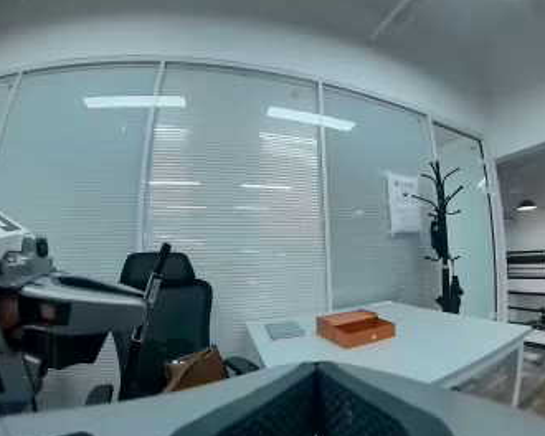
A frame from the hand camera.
Distance of the box at (354,326) from the lens (cm)? Say it as you would aloud.
Ninety-four centimetres.

does the camera sit more than 300 centimetres from pixel (360,47)
No.

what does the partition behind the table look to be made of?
It looks like glass panels set in a light frame.

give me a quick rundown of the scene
It's an office with a glass partition and blinds behind it. A white table holds an open container and a small flat item, with an office chair and a brown bag to the left. A coat stand is near the far end of the partition, and part of a robot arm shows at the left edge.

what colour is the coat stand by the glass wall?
Black

What is the depth value of pixel (284,28) (cm)? Say it as you would aloud.
One hundred seventy-nine centimetres.

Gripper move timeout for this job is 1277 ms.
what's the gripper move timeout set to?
The gripper move timeout is 1277 ms.

Depth check: which is nearer the camera, pixel (309,165) or pixel (448,146)?
Pixel (309,165).

